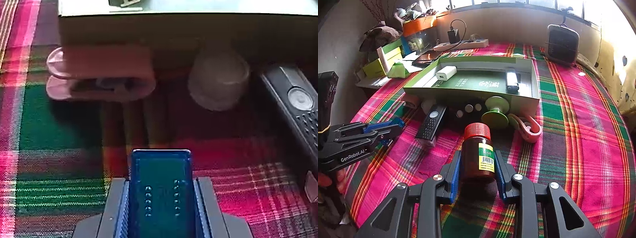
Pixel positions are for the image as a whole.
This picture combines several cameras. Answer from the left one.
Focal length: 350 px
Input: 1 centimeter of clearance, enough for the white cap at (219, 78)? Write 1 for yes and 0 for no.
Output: 0
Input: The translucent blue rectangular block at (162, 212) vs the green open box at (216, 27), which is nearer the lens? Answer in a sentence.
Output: The closer one is the translucent blue rectangular block.
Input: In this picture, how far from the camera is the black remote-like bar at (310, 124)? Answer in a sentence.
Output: The black remote-like bar at (310, 124) sits about 14.1 centimeters away.
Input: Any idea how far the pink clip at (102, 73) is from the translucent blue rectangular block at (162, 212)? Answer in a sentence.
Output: The distance is about 6.4 centimeters.
